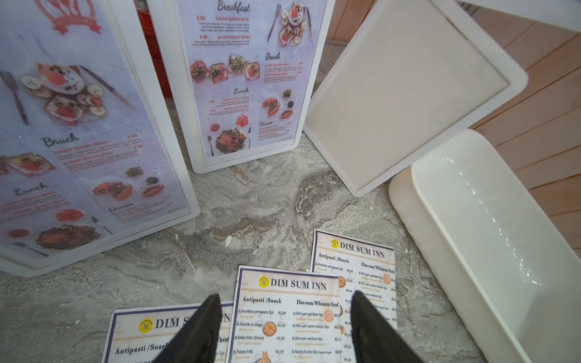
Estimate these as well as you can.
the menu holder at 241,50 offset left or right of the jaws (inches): 1.7 to the left
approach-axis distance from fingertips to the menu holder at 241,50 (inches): 6.4
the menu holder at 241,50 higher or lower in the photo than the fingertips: higher
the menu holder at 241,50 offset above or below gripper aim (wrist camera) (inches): 4.2 up
